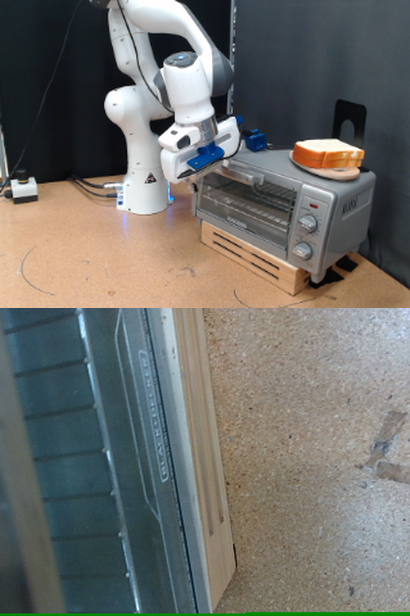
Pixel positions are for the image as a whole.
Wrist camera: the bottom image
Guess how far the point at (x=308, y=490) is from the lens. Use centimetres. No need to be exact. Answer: The camera is 28 cm from the point at (x=308, y=490).
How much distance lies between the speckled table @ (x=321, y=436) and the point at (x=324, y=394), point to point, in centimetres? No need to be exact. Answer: About 3 cm.
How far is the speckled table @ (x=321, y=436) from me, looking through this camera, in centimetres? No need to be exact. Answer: The camera is 27 cm from the speckled table @ (x=321, y=436).
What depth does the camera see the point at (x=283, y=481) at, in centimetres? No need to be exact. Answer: Close to 28 cm.
